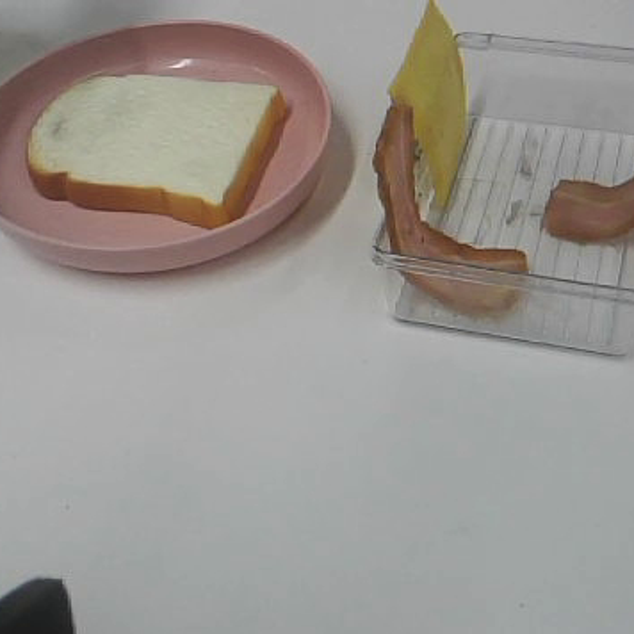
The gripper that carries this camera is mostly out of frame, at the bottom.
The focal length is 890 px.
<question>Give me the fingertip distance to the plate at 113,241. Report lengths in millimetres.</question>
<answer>399 mm</answer>
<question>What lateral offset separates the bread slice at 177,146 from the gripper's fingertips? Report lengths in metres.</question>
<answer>Left by 0.113 m</answer>
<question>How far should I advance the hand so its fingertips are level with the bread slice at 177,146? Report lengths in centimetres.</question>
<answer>40.1 cm</answer>
